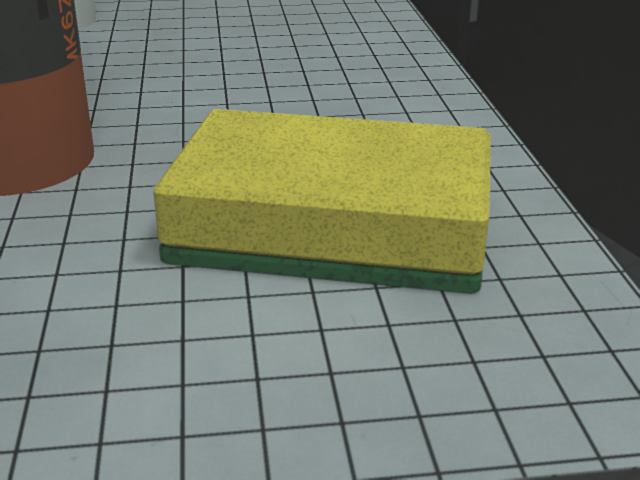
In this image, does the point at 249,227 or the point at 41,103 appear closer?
the point at 249,227

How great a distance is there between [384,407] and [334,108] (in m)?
0.19

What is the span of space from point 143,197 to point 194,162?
0.04m

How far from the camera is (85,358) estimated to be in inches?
9.07

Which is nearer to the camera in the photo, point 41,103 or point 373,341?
point 373,341

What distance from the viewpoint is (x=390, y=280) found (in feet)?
0.85

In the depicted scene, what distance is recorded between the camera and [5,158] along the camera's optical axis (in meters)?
0.30

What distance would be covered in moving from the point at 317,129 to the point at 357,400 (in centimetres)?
10.7

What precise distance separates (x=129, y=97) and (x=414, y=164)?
0.17 metres

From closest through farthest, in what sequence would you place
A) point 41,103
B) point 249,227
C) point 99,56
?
point 249,227 → point 41,103 → point 99,56

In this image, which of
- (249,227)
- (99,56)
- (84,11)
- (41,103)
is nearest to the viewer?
(249,227)

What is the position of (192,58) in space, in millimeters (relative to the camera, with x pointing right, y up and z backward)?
(-62, 88, -433)

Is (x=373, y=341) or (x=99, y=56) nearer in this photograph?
(x=373, y=341)

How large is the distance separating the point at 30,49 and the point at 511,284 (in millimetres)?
170

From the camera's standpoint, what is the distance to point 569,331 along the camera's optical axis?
0.24 metres

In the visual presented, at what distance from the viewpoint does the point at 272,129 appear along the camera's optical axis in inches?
11.50

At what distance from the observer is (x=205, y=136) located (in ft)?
0.94

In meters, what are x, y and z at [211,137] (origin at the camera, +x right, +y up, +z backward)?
(-0.035, 0.033, -0.286)

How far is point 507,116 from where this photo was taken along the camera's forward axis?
98.48 inches

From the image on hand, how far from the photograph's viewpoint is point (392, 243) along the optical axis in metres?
0.25

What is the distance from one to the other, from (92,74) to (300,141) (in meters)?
0.17

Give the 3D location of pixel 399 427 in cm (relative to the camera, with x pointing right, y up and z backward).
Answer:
(1.9, -4.4, -20.8)

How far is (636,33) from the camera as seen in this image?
10.390ft
